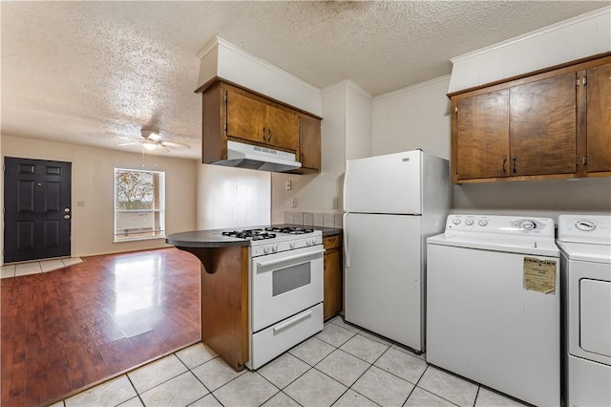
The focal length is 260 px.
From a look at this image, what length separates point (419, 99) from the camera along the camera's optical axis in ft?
9.32

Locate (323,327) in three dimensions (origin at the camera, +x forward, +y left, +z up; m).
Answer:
(2.48, -0.17, -1.16)

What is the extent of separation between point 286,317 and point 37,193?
5.98 meters

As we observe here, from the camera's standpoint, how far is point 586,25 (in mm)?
1790

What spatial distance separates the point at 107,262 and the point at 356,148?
5.41 m

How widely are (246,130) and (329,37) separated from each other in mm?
995

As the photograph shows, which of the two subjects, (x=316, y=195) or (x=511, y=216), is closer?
(x=511, y=216)

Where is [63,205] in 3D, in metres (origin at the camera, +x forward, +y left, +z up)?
(5.41, 4.95, -0.05)

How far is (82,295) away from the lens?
11.3 ft

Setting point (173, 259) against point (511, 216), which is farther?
point (173, 259)

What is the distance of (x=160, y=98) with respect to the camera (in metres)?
3.24

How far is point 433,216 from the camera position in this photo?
223 centimetres

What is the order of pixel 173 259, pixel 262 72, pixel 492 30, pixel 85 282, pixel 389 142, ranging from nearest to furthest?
pixel 492 30 < pixel 262 72 < pixel 389 142 < pixel 85 282 < pixel 173 259

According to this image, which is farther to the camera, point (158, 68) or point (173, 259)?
point (173, 259)

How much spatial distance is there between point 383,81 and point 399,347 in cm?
257

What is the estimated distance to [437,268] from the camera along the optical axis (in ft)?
6.23

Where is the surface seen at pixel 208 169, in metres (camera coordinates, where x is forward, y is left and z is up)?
(7.03, 2.58, 0.90)

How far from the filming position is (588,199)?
1.96 m

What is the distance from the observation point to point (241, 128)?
7.43 feet

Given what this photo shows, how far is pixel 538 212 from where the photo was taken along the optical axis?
2.14m

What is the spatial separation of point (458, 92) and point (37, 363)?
156 inches

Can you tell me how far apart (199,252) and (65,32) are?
1915 mm

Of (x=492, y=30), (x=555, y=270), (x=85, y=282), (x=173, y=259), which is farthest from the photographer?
(x=173, y=259)
